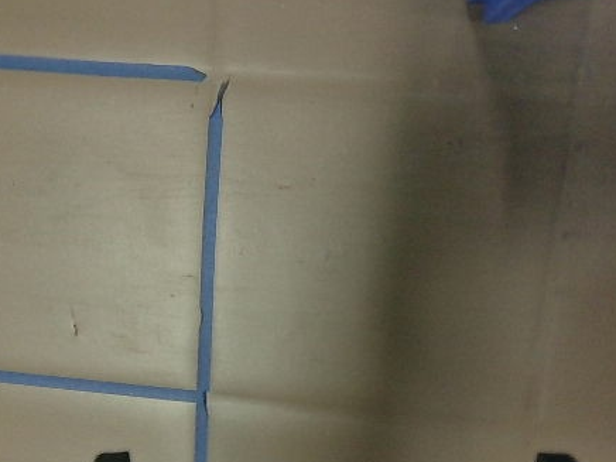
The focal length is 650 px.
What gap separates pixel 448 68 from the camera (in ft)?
1.449

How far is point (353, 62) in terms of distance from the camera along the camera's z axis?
44.6 cm

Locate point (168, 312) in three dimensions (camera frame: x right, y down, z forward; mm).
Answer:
(-104, 61, 482)

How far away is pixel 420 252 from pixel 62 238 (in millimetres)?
262

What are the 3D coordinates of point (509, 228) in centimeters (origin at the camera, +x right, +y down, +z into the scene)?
(13.6, -0.2, 45.4)

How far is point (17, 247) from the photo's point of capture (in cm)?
48.3

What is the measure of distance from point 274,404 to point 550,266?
8.63 inches

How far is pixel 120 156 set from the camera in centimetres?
46.7

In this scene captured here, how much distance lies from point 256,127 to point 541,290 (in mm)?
226

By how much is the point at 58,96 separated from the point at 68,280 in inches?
5.33

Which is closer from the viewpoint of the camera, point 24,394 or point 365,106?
point 365,106

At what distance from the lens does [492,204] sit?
0.453 metres

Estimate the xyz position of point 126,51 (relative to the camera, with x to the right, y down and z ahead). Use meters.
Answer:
(-0.127, -0.125, 0.455)

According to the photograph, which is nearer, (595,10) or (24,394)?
(595,10)

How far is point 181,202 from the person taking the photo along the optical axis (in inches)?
18.44

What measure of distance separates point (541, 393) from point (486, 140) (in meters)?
0.183

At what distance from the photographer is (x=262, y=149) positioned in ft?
1.504

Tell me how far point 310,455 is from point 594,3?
1.198ft

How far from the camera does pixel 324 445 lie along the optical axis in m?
0.488

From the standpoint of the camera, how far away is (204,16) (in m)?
0.448
